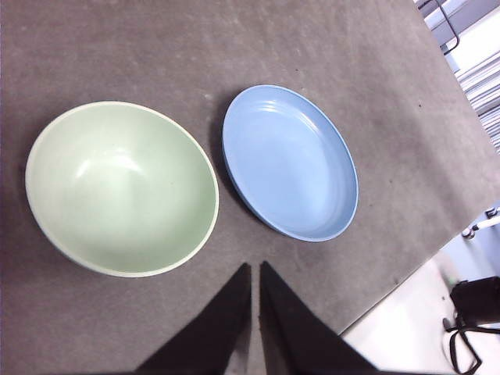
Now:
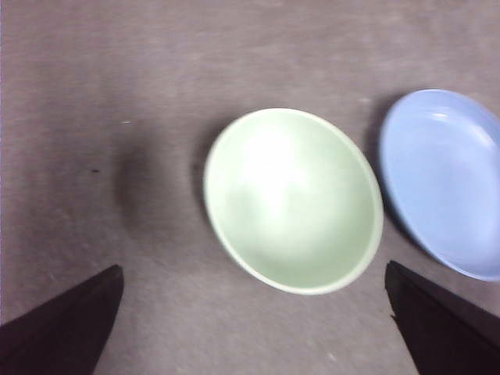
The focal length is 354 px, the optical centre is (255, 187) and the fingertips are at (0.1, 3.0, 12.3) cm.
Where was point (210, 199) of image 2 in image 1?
[32, 199]
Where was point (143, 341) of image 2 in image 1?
out of view
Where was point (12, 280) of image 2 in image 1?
out of view
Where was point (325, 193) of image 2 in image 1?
[170, 183]
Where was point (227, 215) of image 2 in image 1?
[61, 214]
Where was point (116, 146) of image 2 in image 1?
out of view
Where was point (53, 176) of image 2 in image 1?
out of view
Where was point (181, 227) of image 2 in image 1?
[8, 236]
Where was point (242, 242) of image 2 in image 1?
[81, 240]
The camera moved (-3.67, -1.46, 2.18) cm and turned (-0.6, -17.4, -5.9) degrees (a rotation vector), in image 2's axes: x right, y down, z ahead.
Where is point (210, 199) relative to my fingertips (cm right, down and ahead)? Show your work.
In image 1: (32, 199)
Lens distortion: small
With the camera's turn undone = (32, 199) rotated by (0.6, 17.4, 5.9) degrees = (161, 179)
Shift in x = 161 - 210 = -49 px
Pixels from centre = 161 - 255 = -94 px
Depth = (focal length * move right - pixels from centre * move ahead) / shift = (354 * (-3.67) - (-94) * 2.18) / (-49) = (-1299.18 - (-204.92)) / (-49) = -1094.26 / (-49) = 22.3 cm
Right of the camera = (x - centre x) * depth / focal length = (210 - 255) * 22.3 / 354 = -2.8 cm
Down from the camera = (y - centre y) * depth / focal length = (199 - 187) * 22.3 / 354 = 0.8 cm
Offset = (right, down, depth) - fingertips = (-2.8, 0.8, 22.3) - (0.1, 3.0, 12.3) = (-2.9, -2.2, 10.0) cm
If I closed now, would that point be between the fingertips? no
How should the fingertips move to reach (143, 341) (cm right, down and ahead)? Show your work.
In image 1: out of view, so can't triangulate
Estimated depth ~ 24.1 cm
Right of the camera = (x - centre x) * depth / focal length = (143 - 255) * 24.1 / 354 = -7.6 cm
Down from the camera = (y - centre y) * depth / focal length = (341 - 187) * 24.1 / 354 = 10.5 cm
Offset = (right, down, depth) - fingertips = (-7.6, 10.5, 24.1) - (0.1, 3.0, 12.3) = (-7.7, 7.5, 11.8) cm
If I closed now, would that point be between the fingertips? no
